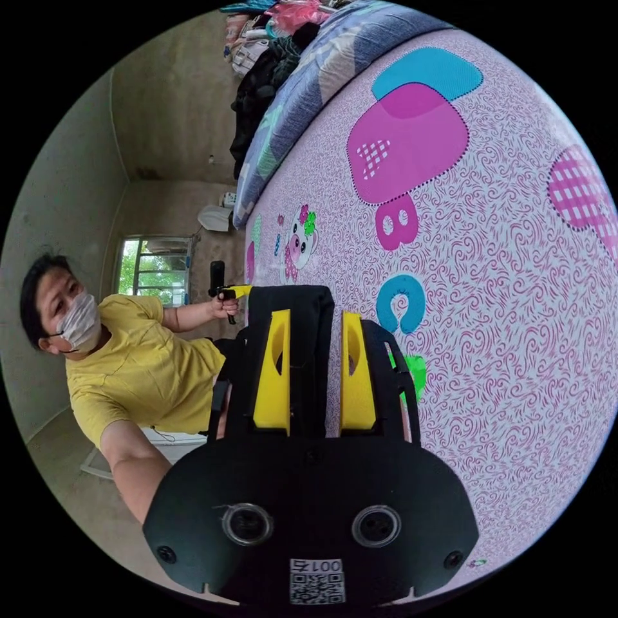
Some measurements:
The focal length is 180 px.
Q1. Which would the camera see as farther away: the spot at pixel (x=290, y=165) or the spot at pixel (x=154, y=265)?
A1. The spot at pixel (x=154, y=265) lies farther out.

Q2. Can you tell if the spot at pixel (x=385, y=191) is closer to the camera than the spot at pixel (x=209, y=206)?
A2. Yes.

Q3. Checking: how far is the spot at pixel (x=407, y=195) from my camera right now, in centimetres?
A3. About 12.0 cm from the camera.

Q4. The spot at pixel (x=367, y=255) — depth, in centimetres?
A4. Close to 16.7 cm.

Q5. how far away is the spot at pixel (x=283, y=219) from the camera in this shot
In centimetres, please.
A5. I'd estimate 35.6 cm.

Q6. Find the real distance, not the image one, between the spot at pixel (x=367, y=255) and the spot at pixel (x=290, y=165). In centimetres, please.
A6. ~33.5 cm

